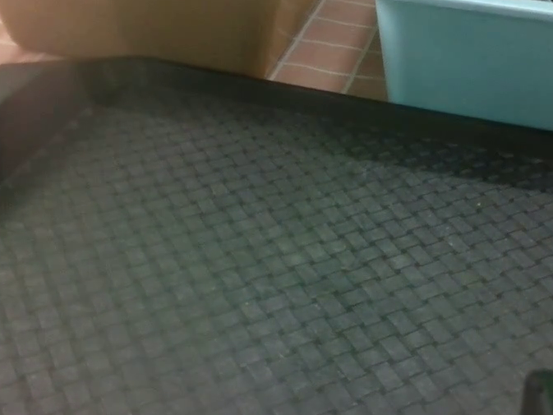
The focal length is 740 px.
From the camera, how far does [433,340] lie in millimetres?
300

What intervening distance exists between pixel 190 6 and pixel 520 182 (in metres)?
0.202

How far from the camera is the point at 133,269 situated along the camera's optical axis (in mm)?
330

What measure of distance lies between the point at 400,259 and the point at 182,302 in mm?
99

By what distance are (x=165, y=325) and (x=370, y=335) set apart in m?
0.083

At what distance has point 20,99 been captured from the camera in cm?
39.0

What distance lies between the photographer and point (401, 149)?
1.346ft

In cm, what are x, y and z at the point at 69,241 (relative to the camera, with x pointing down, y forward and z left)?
(1.5, 34.4, 9.2)

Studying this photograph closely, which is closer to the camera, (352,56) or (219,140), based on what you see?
(219,140)

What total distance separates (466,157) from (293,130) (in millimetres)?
98

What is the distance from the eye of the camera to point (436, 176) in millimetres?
390

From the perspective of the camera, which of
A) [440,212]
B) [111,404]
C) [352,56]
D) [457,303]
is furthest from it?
[352,56]

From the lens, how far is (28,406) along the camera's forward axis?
0.274 m

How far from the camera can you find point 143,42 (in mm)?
455

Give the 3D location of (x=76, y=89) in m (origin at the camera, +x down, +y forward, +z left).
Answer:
(-0.066, 0.430, 0.111)

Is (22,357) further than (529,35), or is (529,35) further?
(529,35)

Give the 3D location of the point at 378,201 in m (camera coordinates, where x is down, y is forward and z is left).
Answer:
(-0.003, 0.371, -0.051)

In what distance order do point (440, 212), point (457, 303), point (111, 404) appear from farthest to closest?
point (440, 212)
point (457, 303)
point (111, 404)

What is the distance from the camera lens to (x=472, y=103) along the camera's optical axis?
1.340 feet

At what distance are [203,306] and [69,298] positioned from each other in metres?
0.055

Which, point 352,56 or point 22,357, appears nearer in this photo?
point 22,357

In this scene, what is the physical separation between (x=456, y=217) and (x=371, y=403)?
4.86 inches

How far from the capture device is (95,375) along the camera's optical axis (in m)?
0.285
